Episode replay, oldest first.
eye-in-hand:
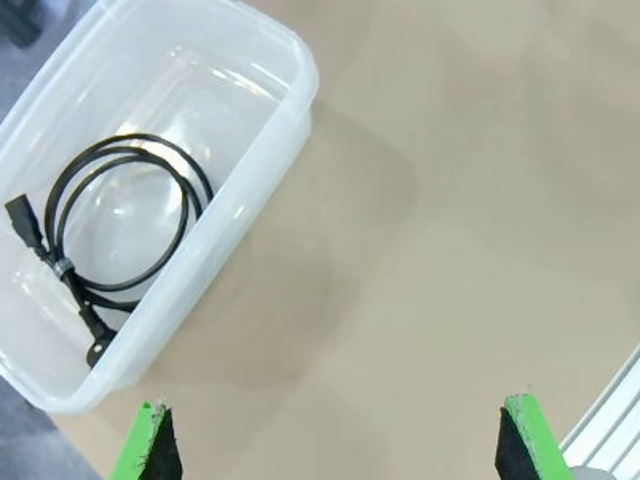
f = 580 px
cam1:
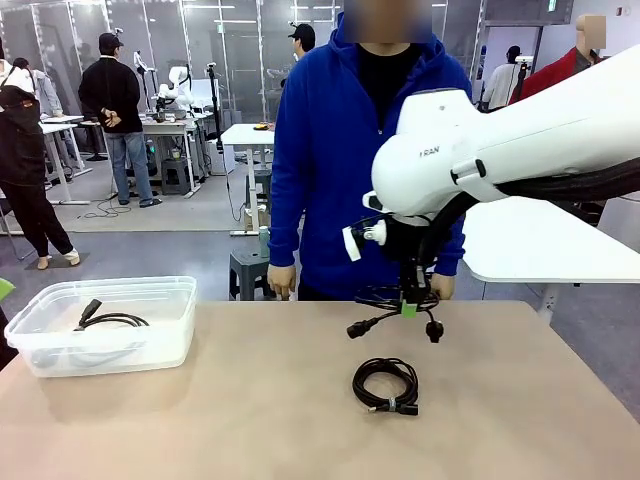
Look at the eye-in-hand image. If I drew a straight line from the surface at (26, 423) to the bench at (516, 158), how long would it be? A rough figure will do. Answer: A string stretched from the surface at (26, 423) to the bench at (516, 158) would measure 152 centimeters.
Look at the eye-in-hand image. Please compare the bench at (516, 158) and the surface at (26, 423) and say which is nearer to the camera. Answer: Looking at the bench at (516, 158) and the surface at (26, 423), what sits nearer the lens is the bench at (516, 158).
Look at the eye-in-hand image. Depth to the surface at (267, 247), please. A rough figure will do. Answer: The estimated depth of the surface at (267, 247) from the camera is 49 centimeters.
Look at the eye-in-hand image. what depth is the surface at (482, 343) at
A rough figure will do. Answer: The depth of the surface at (482, 343) is 45 centimeters.
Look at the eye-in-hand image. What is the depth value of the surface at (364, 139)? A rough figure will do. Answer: From the lens, the surface at (364, 139) is about 50 centimeters away.
